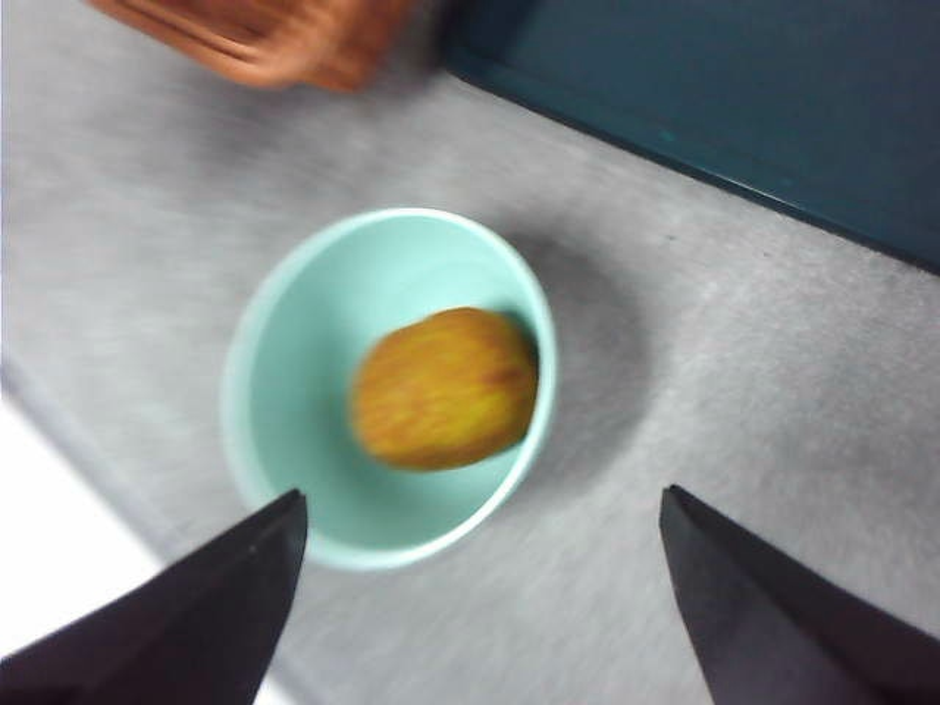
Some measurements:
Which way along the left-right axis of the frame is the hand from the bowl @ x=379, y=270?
right
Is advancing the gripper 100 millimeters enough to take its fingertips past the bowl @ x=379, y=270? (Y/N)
N
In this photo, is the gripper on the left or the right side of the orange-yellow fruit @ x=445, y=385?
right
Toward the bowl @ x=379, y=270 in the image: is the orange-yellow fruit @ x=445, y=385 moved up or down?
up
